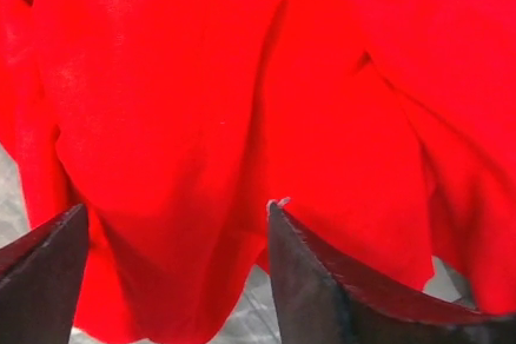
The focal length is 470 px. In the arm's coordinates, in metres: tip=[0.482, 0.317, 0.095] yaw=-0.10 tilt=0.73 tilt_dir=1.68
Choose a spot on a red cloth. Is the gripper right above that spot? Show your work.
Red cloth: at (189, 52)
Spot straight below the gripper: (175, 216)
Gap right in the picture ≈ 0.005 m
Gap up in the picture ≈ 0.052 m
Picture right, in the arm's axes = (cos(yaw), sin(yaw)) = (cos(-0.10), sin(-0.10)) = (0.995, -0.100)
Picture up, in the arm's axes = (-sin(yaw), cos(yaw)) = (0.100, 0.995)
Move = gap right · picture right + gap up · picture up = 0.005 · (0.995, -0.100) + 0.052 · (0.100, 0.995) = (0.010, 0.051) m
Target = tip + move = (0.482, 0.317) + (0.010, 0.051) = (0.492, 0.368) m
Length of the move = √(0.010² + 0.051²) = 0.052 m
Lined up (within 0.02 m)? 0.052 ≥ 0.02, so no
